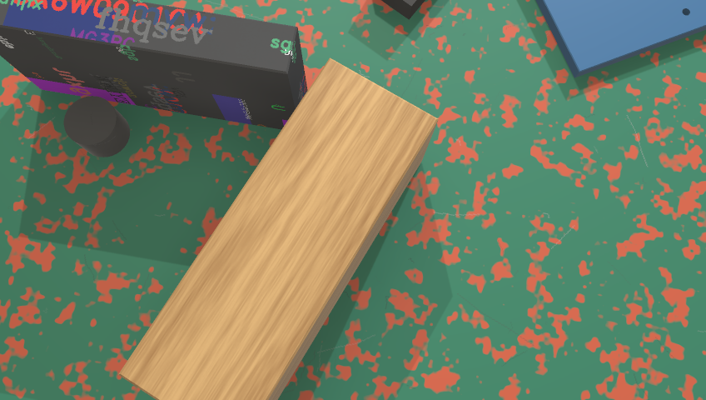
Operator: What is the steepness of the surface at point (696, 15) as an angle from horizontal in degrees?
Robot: 0
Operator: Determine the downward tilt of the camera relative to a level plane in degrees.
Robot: 77
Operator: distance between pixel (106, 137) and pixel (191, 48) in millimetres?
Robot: 83
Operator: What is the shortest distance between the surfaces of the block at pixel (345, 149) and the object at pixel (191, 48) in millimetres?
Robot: 8
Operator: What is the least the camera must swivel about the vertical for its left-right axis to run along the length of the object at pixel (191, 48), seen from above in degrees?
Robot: 10
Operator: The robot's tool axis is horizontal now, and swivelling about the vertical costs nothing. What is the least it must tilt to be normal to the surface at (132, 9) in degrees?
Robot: 90
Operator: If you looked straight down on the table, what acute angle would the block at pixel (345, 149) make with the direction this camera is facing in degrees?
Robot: 29
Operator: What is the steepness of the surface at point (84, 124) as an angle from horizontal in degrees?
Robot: 0
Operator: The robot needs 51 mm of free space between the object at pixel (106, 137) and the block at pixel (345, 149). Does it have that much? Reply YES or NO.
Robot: YES.
